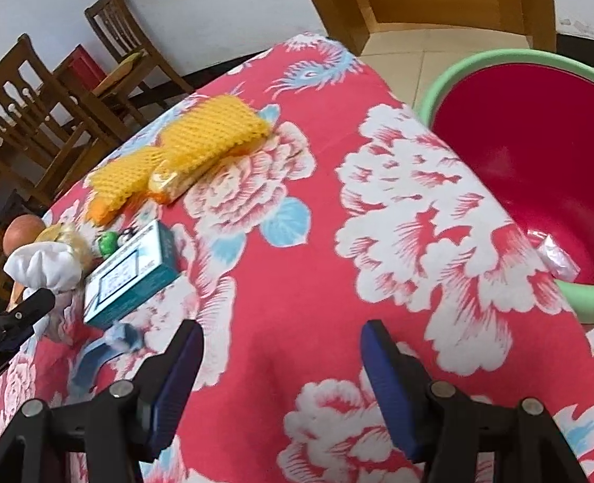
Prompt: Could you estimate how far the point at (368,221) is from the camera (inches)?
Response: around 6.9 in

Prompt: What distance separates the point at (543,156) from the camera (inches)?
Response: around 11.0 in

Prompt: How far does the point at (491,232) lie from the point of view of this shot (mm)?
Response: around 141 mm

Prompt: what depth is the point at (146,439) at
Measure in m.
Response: around 0.062 m

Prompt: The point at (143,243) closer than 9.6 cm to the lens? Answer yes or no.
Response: no

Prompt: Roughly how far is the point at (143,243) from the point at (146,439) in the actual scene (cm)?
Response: around 18.1 cm

